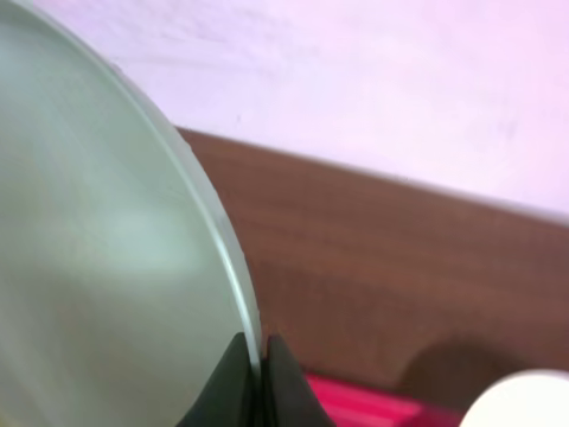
camera proximity the point at column 440, row 260 vs the point at column 485, row 205 = the point at column 440, row 260
the point at column 414, row 336–the point at column 189, row 325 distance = 28.5 cm
the point at column 8, row 179 camera range = 12.1 cm
the point at column 189, row 325-the point at column 414, row 336 closer to camera = the point at column 189, row 325
point-to-point distance the point at column 440, row 260–the point at column 362, row 338 = 13.3 cm
depth at the point at column 362, row 338 = 33.7 cm
